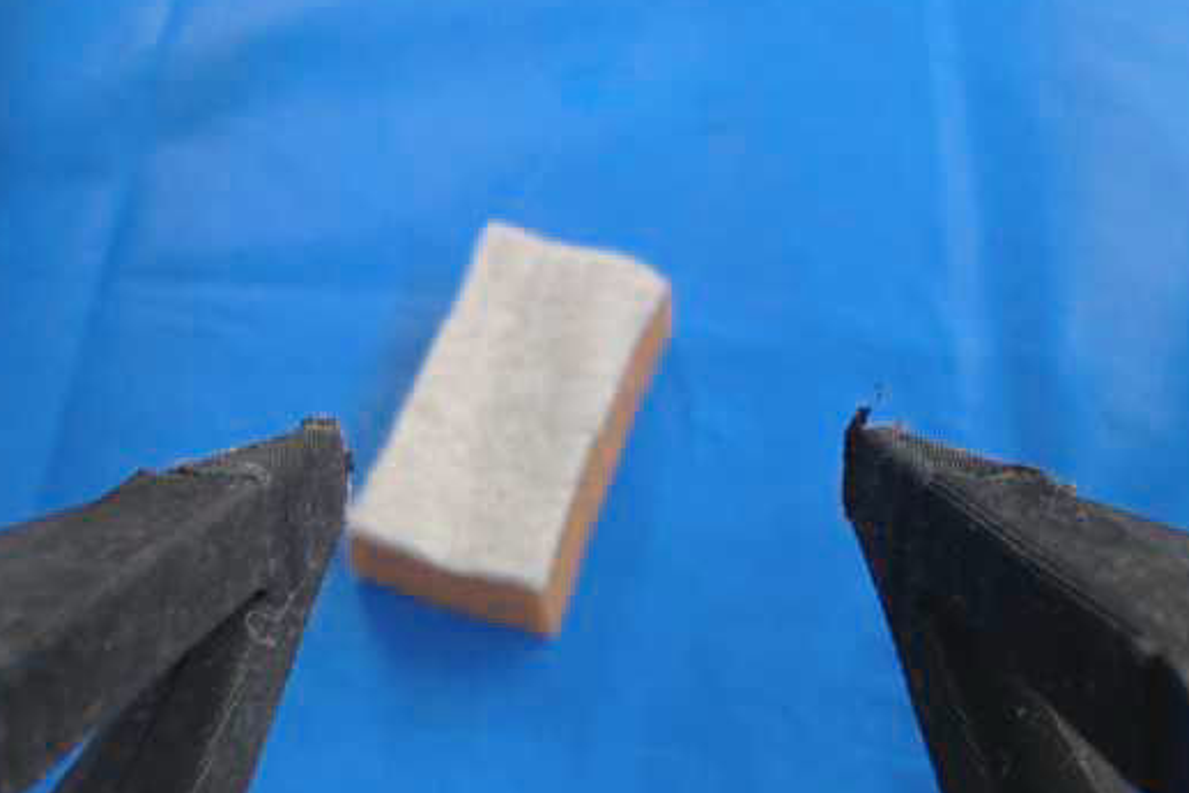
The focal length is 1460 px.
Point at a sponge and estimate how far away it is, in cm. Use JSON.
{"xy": [477, 504], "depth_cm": 36.9}
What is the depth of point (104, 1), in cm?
51.2
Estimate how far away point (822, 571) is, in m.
0.387
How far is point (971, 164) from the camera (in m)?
0.458
